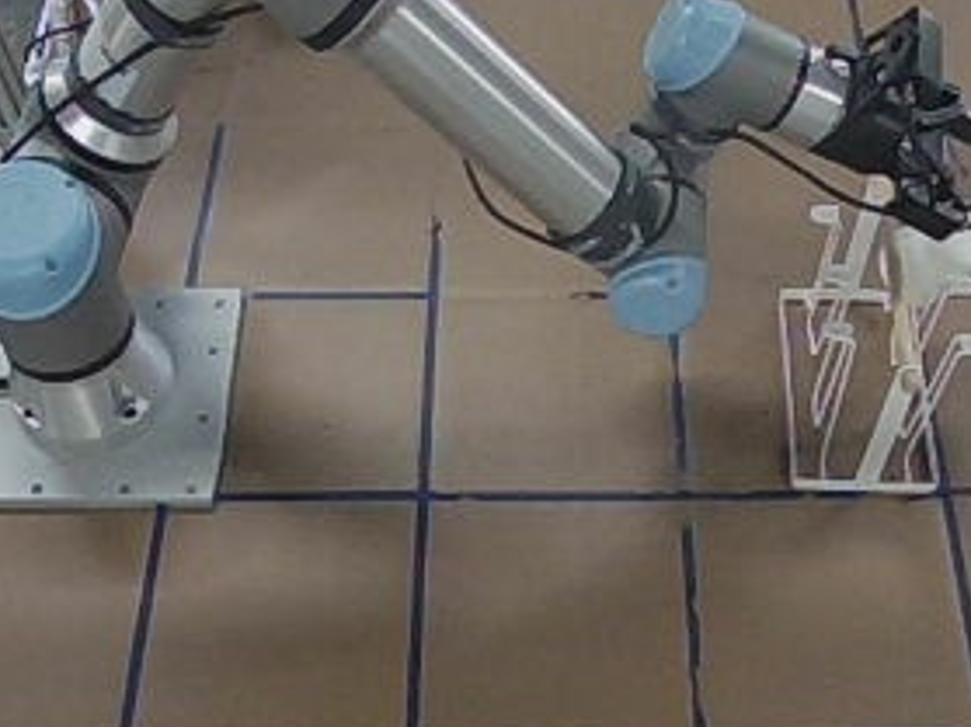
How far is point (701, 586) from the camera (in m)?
1.132
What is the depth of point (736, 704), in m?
1.078
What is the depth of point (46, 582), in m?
1.143
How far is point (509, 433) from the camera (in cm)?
122.0
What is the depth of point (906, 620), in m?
1.117
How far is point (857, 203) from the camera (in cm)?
113.8
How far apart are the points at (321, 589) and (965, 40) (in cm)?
99.5
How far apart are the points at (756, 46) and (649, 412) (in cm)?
35.8
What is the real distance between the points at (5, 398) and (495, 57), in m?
0.613
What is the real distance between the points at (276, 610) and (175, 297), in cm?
37.1
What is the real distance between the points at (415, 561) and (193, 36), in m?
0.461
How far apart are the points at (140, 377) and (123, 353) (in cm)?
3.8
